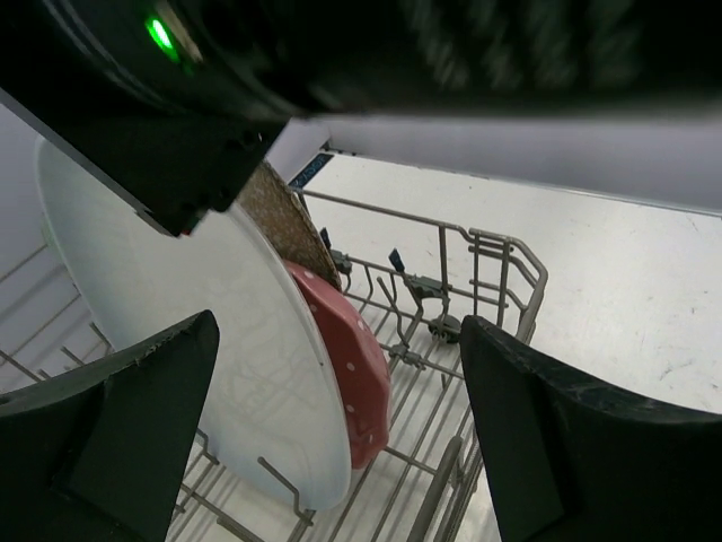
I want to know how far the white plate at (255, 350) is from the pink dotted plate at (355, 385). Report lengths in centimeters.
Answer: 7.2 centimeters
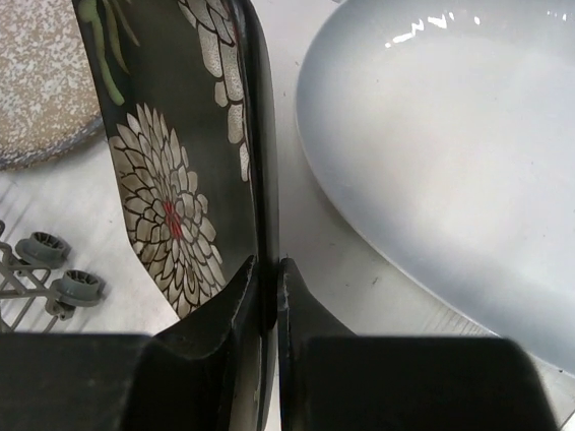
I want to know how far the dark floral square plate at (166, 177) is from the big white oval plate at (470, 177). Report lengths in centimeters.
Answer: 18.1 centimeters
